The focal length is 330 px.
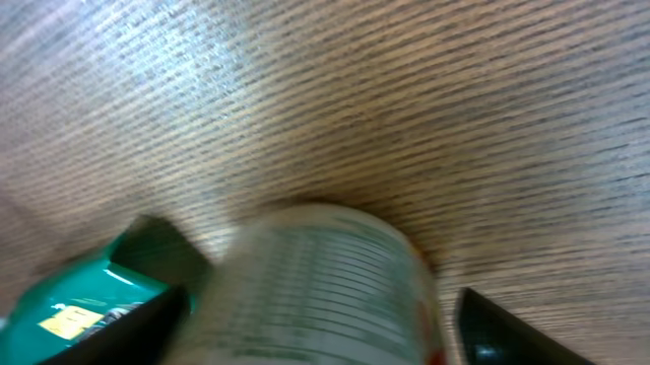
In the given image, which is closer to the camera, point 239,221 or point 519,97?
point 519,97

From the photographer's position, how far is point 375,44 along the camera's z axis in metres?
0.071

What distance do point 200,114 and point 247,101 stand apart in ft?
0.045

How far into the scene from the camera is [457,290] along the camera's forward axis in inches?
4.15

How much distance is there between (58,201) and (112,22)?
0.229 feet

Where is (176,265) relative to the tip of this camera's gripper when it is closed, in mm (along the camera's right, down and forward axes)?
(-51, -5, 21)

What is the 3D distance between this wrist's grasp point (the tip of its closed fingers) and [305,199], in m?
0.030

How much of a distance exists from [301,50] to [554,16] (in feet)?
0.167

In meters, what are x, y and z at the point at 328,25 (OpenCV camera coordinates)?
(0.001, -0.033, 0.070)

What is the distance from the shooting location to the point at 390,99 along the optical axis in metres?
0.077

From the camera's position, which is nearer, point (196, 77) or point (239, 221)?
point (196, 77)

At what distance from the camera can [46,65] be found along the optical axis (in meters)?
0.085

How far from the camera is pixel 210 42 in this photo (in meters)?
0.076

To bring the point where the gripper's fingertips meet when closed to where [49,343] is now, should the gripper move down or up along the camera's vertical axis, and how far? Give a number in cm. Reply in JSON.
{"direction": "down", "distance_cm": 2.9}

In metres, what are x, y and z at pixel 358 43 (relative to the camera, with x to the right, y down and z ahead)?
(0.008, -0.030, 0.071)

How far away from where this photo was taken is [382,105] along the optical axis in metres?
0.078

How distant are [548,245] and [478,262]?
0.062ft

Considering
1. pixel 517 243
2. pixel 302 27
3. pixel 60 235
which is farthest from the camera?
pixel 60 235

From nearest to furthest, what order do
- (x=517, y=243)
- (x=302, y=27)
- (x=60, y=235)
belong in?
(x=302, y=27)
(x=517, y=243)
(x=60, y=235)

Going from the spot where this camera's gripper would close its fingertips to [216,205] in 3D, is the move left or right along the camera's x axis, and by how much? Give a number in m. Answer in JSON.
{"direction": "left", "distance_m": 0.032}

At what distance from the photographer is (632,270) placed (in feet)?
0.299

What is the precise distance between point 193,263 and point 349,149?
73 millimetres

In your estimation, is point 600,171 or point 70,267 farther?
point 70,267

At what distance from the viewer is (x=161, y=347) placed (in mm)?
79

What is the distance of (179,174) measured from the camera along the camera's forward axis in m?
0.098

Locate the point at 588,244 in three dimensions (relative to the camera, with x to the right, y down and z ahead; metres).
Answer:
(0.073, 0.017, 0.089)

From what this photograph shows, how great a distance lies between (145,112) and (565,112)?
4.04 inches
